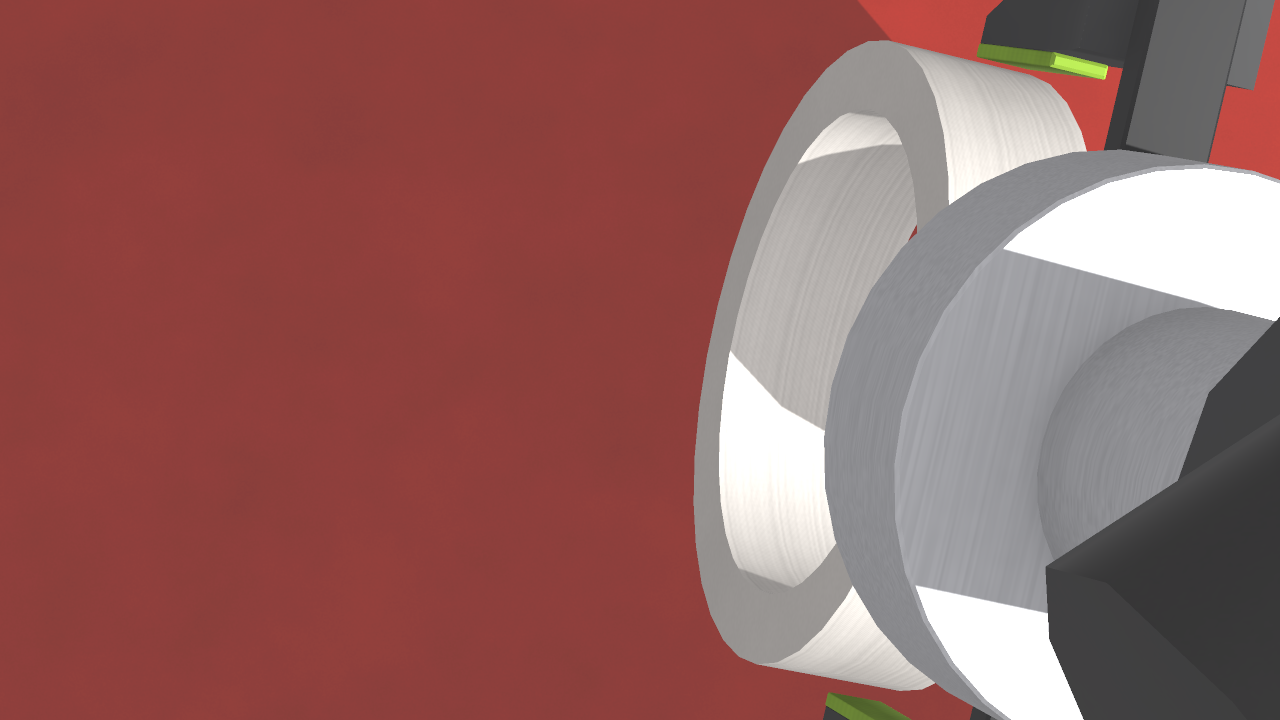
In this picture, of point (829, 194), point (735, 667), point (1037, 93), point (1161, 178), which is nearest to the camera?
point (1161, 178)

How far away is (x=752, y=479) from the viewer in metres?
0.637

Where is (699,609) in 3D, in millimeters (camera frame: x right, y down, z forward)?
(22, 94, 1487)

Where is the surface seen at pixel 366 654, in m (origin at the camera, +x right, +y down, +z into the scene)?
(-0.103, 0.111, 1.484)

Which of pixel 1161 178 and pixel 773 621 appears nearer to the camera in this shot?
pixel 1161 178

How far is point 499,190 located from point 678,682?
0.202 m

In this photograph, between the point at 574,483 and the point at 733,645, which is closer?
the point at 733,645

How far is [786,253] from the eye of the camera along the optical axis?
25.21 inches

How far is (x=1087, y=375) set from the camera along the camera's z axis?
0.492m

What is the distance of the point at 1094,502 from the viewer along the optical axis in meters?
0.479

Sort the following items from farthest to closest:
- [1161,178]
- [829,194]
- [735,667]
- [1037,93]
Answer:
[735,667] → [829,194] → [1037,93] → [1161,178]

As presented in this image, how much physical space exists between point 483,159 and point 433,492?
0.131 meters

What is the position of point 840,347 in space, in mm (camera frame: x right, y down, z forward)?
(33, -2, 647)

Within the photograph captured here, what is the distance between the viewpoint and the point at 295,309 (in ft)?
4.949

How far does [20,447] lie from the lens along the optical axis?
4.914 feet

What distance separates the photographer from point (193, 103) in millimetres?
1523

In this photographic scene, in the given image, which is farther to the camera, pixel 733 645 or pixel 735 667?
pixel 735 667

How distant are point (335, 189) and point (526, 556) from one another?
0.161 meters

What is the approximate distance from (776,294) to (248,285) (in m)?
0.885

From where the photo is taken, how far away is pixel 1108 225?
49.8cm

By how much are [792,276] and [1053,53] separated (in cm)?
9.4

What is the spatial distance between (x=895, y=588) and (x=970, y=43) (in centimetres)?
104.2

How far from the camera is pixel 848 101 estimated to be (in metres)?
0.613
